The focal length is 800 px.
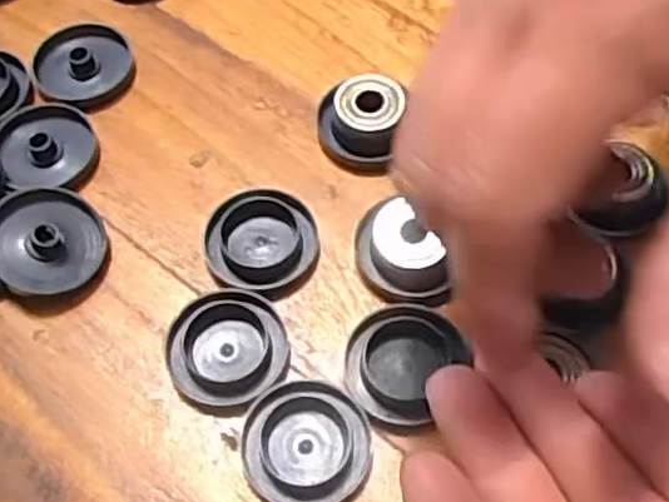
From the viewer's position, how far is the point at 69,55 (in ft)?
0.875

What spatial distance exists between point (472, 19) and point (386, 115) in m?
0.100

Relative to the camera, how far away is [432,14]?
0.923 ft

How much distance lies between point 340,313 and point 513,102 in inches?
4.38

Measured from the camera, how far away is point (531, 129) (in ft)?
0.400

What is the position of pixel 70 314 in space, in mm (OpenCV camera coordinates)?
(-75, 18, 226)

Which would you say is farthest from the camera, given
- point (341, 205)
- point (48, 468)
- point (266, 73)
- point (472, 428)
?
point (266, 73)

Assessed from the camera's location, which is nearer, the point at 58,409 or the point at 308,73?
the point at 58,409

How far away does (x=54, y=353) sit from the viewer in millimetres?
220

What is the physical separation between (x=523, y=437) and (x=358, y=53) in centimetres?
15.1

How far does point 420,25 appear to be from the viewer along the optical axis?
0.279 meters

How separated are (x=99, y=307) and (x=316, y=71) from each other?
10.7 cm

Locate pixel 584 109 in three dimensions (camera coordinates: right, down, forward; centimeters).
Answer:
(3.7, -2.1, 11.9)

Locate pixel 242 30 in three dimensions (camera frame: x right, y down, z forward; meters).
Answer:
(-0.032, -0.077, 0.279)

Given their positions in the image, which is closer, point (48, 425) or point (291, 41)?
point (48, 425)

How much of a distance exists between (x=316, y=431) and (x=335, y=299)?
0.039 m

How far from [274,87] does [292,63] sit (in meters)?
0.012

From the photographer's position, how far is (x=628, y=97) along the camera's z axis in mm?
118

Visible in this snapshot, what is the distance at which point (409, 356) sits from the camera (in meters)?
0.217

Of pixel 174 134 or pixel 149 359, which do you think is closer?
pixel 149 359

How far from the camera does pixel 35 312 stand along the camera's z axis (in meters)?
0.226

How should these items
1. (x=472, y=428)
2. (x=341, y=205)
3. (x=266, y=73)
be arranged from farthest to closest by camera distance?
(x=266, y=73), (x=341, y=205), (x=472, y=428)

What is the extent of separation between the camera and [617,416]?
0.574ft
